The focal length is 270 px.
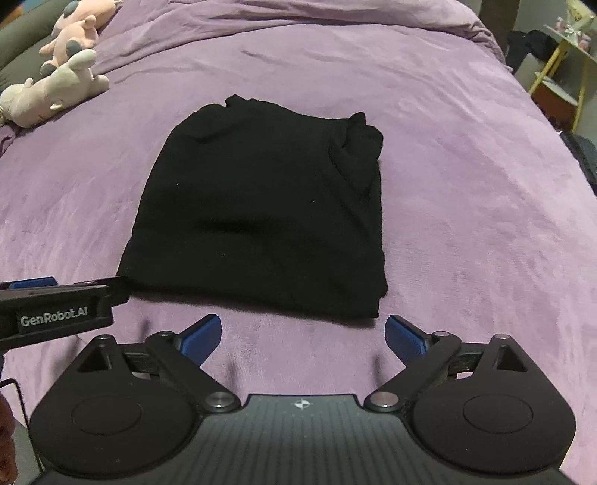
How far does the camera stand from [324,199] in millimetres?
222

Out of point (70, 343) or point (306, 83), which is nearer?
point (70, 343)

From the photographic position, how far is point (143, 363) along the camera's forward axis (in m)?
0.078

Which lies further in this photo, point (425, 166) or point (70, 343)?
point (425, 166)

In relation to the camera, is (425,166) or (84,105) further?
(84,105)

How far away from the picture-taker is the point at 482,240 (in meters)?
0.227

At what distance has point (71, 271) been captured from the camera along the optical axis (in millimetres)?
239

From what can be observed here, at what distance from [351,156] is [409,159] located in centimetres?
9.5

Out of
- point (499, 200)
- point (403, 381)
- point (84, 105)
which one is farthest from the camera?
point (84, 105)

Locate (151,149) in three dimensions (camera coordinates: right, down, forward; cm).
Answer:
(-21.7, -14.8, 34.1)

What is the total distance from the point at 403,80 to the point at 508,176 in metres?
0.253

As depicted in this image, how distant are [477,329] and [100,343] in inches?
9.32

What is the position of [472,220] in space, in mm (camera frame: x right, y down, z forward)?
(172, -32, 241)

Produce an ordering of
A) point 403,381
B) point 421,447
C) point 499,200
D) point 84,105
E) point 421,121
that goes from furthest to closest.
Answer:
1. point 84,105
2. point 421,121
3. point 499,200
4. point 403,381
5. point 421,447

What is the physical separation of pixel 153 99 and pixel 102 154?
0.546 feet

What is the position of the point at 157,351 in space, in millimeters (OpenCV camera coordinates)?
(-46, 31, 76)

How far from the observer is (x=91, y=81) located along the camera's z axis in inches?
19.64

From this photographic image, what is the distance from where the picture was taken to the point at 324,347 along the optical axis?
190 mm

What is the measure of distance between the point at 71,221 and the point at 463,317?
0.464m

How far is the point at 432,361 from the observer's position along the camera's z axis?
0.072 meters

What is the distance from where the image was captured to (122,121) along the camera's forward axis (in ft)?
1.334

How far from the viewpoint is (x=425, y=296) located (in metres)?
0.203

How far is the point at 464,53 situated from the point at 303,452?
86.7 cm
